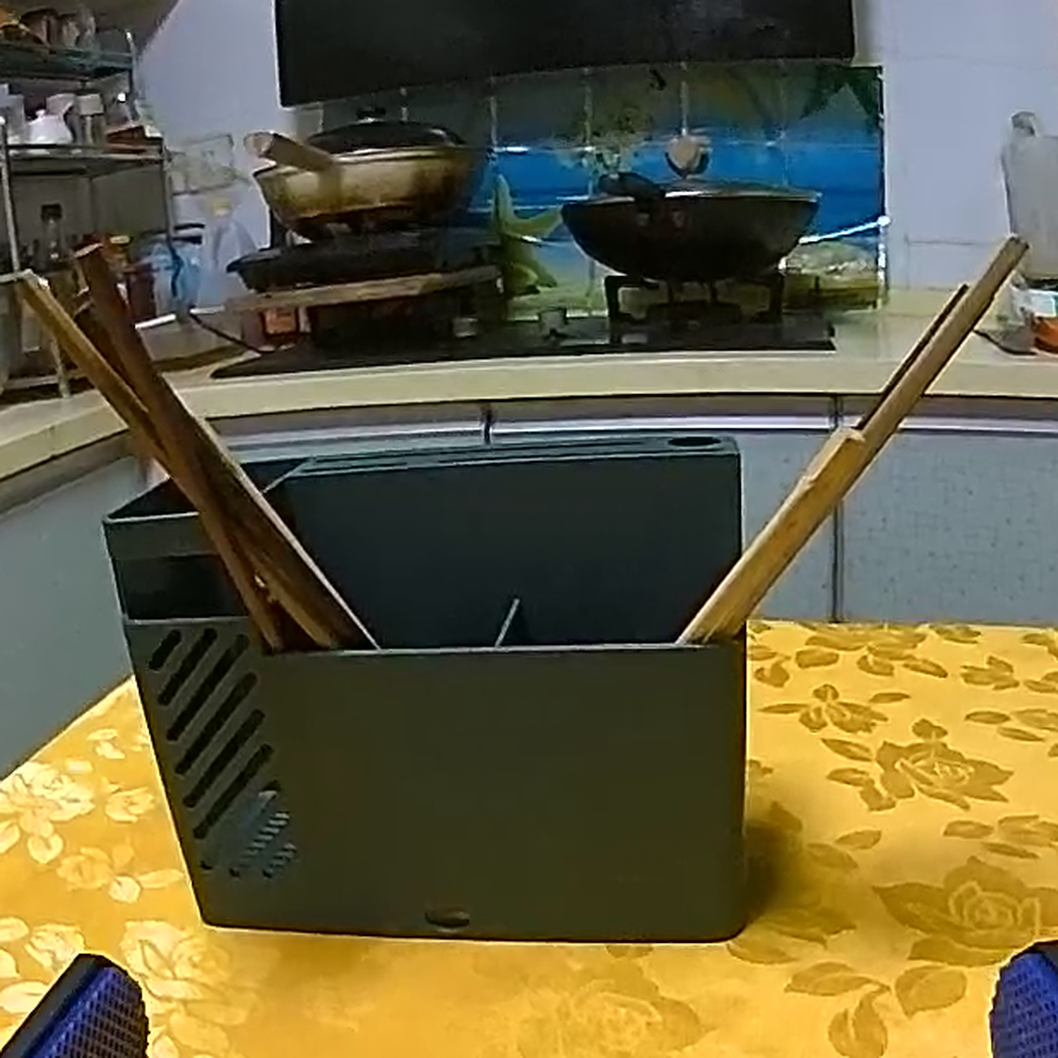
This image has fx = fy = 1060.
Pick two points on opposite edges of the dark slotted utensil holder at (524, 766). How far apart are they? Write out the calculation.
Actual span ≈ 17.1 cm
Edges: (420, 454), (435, 933)
Span in the image = √((435 − 420)² + (933 − 454)²) = 479 px
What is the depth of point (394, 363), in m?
1.137
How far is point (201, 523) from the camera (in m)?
0.320
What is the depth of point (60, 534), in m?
1.057
